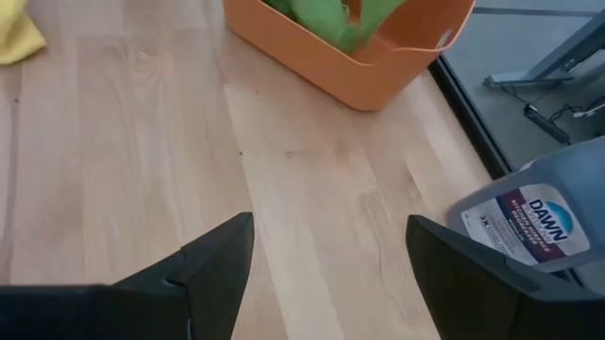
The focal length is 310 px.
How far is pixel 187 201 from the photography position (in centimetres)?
27.9

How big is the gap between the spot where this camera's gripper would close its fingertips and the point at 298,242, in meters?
0.185

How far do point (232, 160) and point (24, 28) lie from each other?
0.237 metres

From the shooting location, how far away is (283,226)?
0.291 meters

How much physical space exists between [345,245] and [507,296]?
0.241m

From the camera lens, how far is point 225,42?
1.232 feet

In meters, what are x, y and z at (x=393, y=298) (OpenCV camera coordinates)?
(0.083, 0.118, 0.286)

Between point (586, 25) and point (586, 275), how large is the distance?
187.3cm

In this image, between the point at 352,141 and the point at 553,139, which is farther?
the point at 553,139

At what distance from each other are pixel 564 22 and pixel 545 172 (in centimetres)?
305.8

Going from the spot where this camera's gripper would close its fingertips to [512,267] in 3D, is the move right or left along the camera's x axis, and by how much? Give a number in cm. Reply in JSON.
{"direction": "right", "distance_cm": 3.6}

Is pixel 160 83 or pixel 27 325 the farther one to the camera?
pixel 160 83

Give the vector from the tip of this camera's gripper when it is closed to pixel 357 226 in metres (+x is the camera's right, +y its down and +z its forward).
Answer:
(0.043, 0.036, 0.201)

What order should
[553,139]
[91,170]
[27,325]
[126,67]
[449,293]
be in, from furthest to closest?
[553,139] > [126,67] > [91,170] > [449,293] > [27,325]

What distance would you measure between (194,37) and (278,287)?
301 millimetres

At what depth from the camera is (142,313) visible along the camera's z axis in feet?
0.146

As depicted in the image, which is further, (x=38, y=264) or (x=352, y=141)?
(x=352, y=141)

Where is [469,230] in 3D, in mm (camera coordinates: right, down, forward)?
(167, 60, 310)

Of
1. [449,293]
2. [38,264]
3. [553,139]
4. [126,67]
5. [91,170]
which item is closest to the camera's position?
[449,293]

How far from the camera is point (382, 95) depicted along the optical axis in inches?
13.56

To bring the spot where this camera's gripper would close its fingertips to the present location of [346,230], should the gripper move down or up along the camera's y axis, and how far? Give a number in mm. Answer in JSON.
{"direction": "down", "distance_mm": 40}

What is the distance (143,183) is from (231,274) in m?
0.233

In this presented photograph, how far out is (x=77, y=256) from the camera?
239 mm

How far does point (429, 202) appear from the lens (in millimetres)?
345

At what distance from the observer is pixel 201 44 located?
0.365m

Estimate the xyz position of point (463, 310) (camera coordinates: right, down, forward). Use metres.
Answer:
(0.039, 0.034, 0.075)

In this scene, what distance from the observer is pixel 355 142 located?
1.171 ft
